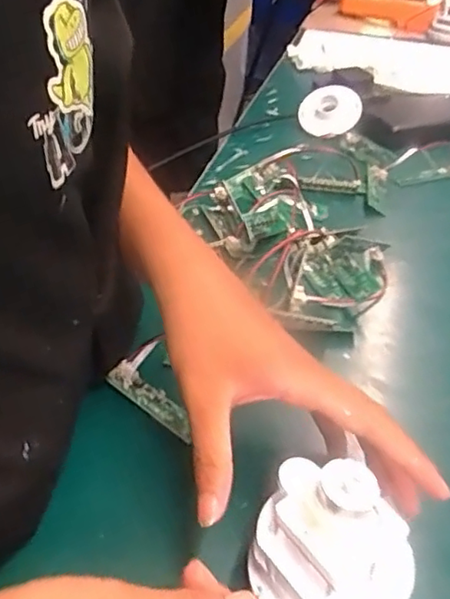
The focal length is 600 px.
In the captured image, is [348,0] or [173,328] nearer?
[173,328]

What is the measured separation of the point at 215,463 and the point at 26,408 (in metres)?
0.10

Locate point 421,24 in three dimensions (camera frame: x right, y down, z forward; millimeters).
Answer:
(312, -438, 964)

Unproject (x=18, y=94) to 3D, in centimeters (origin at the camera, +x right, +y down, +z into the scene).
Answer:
(-7.9, -7.9, 22.2)

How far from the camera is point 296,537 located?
267 millimetres

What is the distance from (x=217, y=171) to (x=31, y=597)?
47.8 centimetres

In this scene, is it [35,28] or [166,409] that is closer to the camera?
[35,28]

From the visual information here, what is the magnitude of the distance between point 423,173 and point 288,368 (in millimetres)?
402

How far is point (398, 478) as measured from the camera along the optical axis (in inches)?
11.86

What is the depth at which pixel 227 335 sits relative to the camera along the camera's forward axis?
0.30m

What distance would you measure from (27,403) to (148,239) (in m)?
0.11

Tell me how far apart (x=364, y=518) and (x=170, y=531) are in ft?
0.39

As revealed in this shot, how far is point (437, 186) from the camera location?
0.61 meters

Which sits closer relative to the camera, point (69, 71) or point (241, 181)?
point (69, 71)

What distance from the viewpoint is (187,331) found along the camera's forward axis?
0.31m

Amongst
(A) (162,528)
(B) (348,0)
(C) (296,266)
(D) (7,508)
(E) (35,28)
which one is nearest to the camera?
(E) (35,28)

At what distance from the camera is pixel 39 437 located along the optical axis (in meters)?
0.29

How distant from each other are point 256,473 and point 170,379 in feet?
0.30

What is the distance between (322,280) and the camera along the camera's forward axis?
48.7 centimetres

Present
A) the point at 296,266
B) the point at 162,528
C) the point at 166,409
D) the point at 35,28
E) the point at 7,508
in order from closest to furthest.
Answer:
the point at 35,28
the point at 7,508
the point at 162,528
the point at 166,409
the point at 296,266

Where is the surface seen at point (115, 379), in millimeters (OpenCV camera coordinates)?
(-72, 52, 387)

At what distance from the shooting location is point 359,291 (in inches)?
18.03

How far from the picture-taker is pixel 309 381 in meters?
0.29
